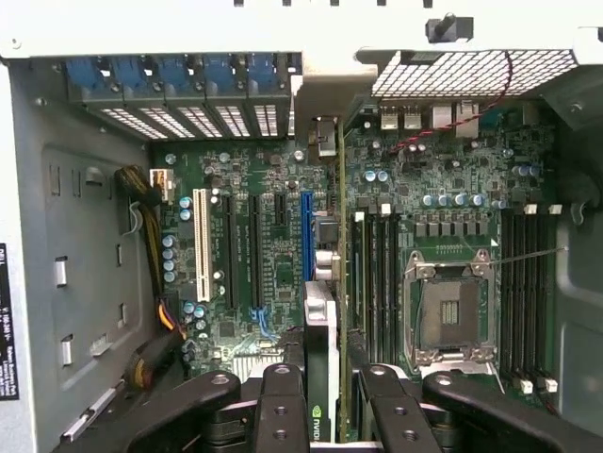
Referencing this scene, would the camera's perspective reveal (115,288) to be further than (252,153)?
No

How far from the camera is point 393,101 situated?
0.263m

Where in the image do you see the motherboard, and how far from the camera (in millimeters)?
(274, 180), 293 millimeters

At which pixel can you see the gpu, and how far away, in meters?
(320, 326), 0.129 meters

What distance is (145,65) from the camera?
0.174m

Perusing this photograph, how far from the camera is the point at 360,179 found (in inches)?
11.63

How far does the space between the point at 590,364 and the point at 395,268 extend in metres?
0.161

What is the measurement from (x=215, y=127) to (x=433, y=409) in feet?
0.693

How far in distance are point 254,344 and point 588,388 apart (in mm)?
258

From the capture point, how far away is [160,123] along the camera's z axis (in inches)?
8.96

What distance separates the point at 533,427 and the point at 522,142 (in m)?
0.281

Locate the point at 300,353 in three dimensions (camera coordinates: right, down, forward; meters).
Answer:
(0.000, 0.043, 0.131)

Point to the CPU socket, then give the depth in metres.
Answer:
(451,316), 0.304 metres

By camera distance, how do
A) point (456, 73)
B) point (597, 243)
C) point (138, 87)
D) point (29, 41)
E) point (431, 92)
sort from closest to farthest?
point (29, 41), point (138, 87), point (456, 73), point (431, 92), point (597, 243)

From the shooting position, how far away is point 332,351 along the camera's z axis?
128 millimetres

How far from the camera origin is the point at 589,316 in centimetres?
27.8

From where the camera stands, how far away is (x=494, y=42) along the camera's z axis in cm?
14.6

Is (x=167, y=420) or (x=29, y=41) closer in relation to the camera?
(x=167, y=420)

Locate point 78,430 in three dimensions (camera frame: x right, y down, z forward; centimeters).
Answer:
(-10.7, 9.6, 17.6)

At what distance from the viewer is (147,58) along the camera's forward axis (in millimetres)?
173
